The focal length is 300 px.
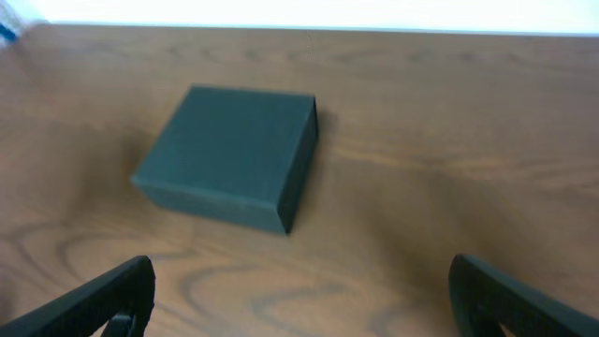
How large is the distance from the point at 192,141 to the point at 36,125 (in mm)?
429

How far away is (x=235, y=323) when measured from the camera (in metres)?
0.349

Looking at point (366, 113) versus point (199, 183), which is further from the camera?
point (366, 113)

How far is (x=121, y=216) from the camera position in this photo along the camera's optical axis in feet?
1.482

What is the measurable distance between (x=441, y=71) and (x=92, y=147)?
645mm

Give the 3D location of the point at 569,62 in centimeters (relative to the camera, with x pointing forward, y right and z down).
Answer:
(51.7, 46.9, -18.0)

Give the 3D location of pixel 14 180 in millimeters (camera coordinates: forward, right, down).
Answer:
(522, -490, 23)

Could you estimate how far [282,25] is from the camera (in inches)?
27.54

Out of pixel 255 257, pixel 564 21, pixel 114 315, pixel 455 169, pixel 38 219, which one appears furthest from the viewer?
pixel 564 21

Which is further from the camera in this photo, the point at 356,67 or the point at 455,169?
the point at 356,67

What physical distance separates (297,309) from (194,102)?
0.321 metres

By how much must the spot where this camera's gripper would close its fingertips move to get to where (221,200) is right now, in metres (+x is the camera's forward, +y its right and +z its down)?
(0.263, -0.089, 0.005)

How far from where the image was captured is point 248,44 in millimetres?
670

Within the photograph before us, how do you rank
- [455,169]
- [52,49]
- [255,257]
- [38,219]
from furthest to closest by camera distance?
1. [52,49]
2. [38,219]
3. [455,169]
4. [255,257]

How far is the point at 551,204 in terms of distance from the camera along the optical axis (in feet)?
1.250

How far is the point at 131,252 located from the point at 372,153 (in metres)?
0.372

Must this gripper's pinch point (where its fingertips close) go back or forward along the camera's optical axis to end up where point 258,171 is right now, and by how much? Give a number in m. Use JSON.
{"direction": "forward", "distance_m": 0.268}

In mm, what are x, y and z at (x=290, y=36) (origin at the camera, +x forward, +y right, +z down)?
(666, -13, -288)

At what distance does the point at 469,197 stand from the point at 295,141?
9.54 inches

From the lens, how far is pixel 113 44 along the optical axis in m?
0.742

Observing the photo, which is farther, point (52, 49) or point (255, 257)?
point (52, 49)

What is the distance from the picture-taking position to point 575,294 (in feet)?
1.058

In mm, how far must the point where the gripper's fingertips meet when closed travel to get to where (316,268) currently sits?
293

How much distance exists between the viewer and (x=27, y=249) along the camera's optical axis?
1.444ft

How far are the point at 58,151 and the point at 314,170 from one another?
47.2 cm

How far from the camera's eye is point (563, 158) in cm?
41.5

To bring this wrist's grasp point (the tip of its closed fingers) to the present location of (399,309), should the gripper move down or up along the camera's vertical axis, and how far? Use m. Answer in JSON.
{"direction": "down", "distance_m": 0.124}
